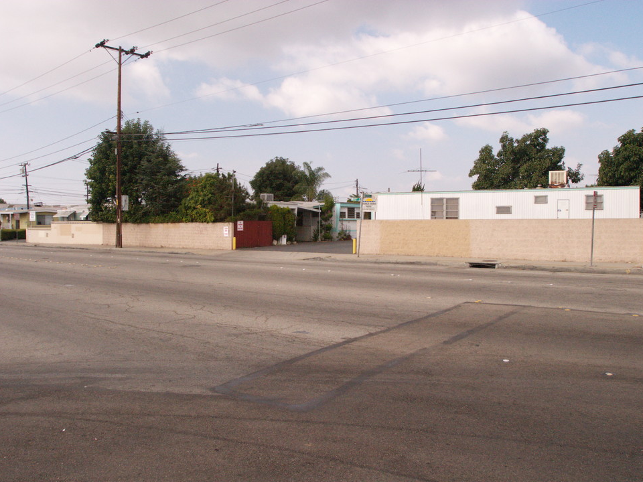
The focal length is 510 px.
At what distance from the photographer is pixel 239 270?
19024 millimetres

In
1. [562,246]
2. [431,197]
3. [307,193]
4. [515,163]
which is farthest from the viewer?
[307,193]

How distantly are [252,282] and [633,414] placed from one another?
11535 millimetres

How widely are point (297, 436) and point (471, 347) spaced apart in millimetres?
3809

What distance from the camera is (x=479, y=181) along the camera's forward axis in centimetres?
4446

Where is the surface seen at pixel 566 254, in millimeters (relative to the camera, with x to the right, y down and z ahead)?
(10971, 617, 22641)

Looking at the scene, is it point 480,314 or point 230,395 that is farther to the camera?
point 480,314

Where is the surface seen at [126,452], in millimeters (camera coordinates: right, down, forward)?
(-1572, 1709, 4164)

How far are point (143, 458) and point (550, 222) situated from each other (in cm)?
2248

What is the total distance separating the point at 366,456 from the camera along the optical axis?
4.00 meters

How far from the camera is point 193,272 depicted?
18.9 metres

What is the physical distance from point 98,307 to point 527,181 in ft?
126

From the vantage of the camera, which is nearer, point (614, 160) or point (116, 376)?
point (116, 376)

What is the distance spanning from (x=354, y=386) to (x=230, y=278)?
37.1 feet

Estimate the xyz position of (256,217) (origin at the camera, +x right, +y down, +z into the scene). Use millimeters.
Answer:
(-4561, -1614, 35827)

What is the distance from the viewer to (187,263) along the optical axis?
915 inches

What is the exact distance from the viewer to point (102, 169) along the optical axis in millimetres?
40921

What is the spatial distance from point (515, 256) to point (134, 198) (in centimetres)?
2903

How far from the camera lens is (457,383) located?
5.76m

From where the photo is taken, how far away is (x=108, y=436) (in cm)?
447

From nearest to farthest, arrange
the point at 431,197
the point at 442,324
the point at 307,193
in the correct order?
the point at 442,324
the point at 431,197
the point at 307,193

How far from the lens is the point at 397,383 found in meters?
5.81

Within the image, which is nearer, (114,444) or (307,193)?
(114,444)
